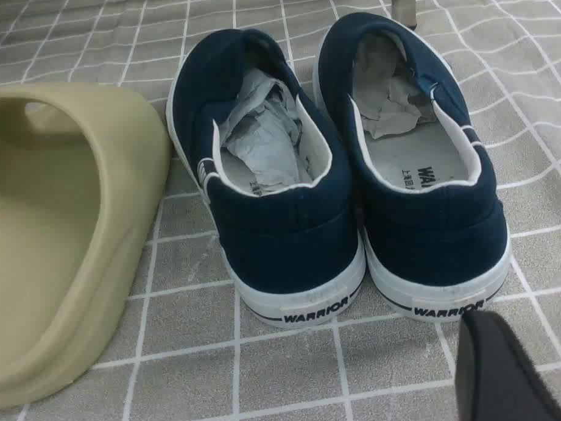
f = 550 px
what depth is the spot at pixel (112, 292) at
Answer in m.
Roughly 0.284 m from the viewpoint.
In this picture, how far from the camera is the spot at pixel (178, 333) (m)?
The depth is 0.280 m.
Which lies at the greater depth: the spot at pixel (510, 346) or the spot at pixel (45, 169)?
The spot at pixel (45, 169), by depth.
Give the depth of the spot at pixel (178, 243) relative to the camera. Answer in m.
It's 0.329 m away.
